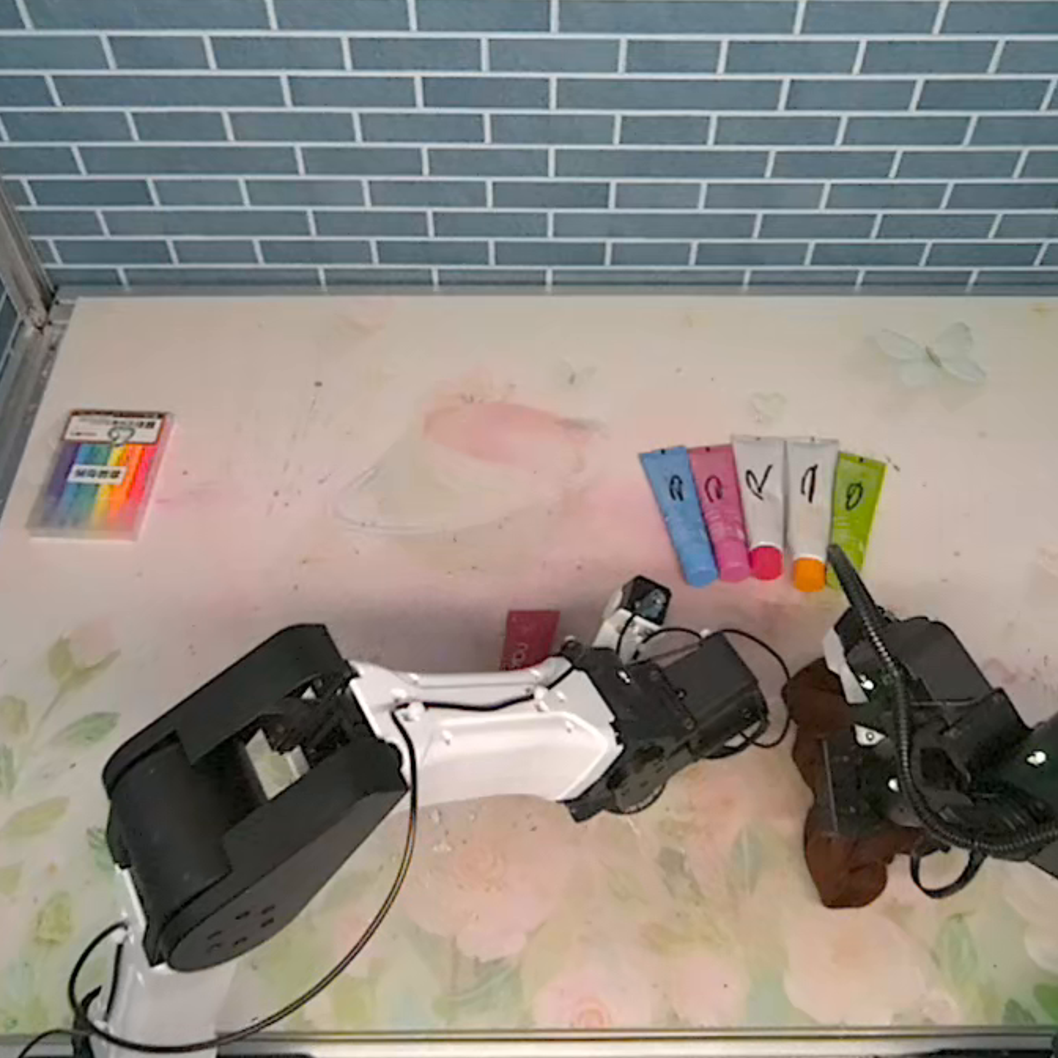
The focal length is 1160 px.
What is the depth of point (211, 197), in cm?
117.5
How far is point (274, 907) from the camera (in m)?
0.489
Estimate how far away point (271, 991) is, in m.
0.805
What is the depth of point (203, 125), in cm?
110.7
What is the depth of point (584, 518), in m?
1.055
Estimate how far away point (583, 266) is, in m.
1.253
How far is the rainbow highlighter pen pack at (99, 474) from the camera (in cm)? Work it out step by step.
Actual size: about 12.5 cm
Edges: (83, 539), (115, 409)
Size in the image = sqrt((115 - 83)^2 + (539 - 409)^2) = 134 px
Depth = focal length * actual size / size in the image = 1160 * 12.5 / 134 = 108.2 cm
